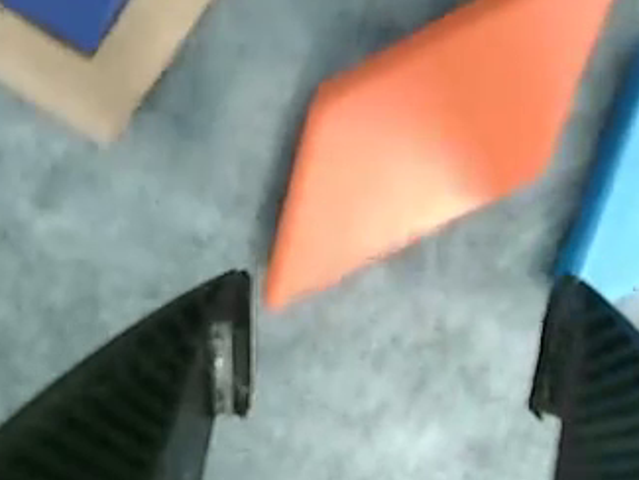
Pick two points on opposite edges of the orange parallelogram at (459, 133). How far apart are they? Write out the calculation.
Actual size ≈ 2.7 cm
Endpoints: (407, 38), (495, 198)
Size in pixels = √((495 − 407)² + (198 − 38)²) = 183 px
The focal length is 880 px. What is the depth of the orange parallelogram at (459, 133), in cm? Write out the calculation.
Distance from the camera = focal length × actual size / size in pixels = 880 × 2.7 / 183 = 13.0 cm
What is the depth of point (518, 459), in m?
0.16
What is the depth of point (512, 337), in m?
0.15
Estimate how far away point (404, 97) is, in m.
0.12
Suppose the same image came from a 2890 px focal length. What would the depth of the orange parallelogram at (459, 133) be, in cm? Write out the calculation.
Distance from the camera = focal length × actual size / size in pixels = 2890 × 2.7 / 183 = 42.6 cm
